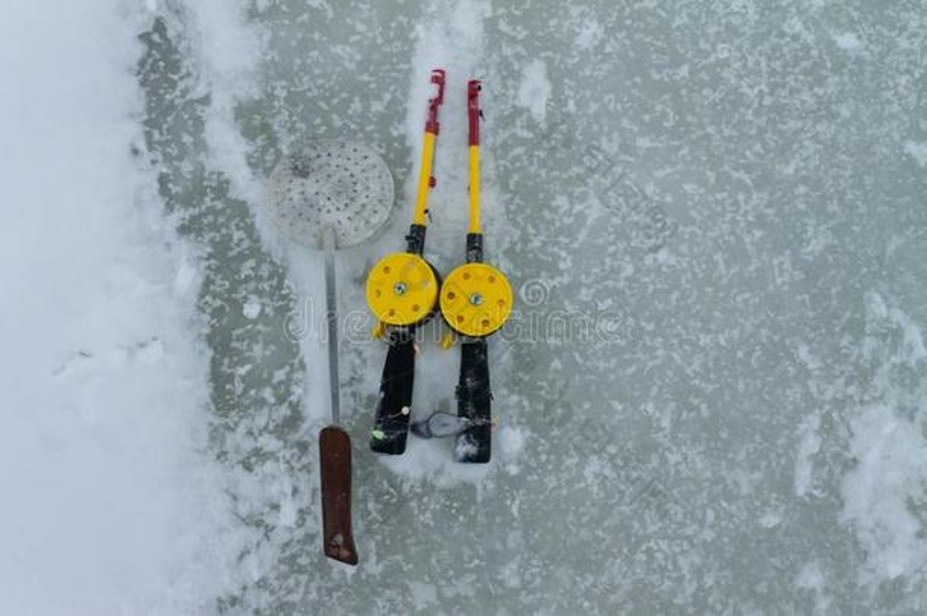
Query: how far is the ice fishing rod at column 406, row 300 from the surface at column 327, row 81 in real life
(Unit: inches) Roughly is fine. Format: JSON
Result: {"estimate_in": 10}
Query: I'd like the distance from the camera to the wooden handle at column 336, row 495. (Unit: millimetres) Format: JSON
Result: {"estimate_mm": 879}
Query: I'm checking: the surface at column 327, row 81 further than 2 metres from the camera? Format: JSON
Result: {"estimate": false}
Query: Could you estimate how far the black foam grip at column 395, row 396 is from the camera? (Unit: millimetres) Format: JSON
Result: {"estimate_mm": 876}
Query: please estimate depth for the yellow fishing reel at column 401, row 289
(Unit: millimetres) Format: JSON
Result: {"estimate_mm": 849}
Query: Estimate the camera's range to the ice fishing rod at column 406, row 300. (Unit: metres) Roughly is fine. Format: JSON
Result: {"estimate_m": 0.85}
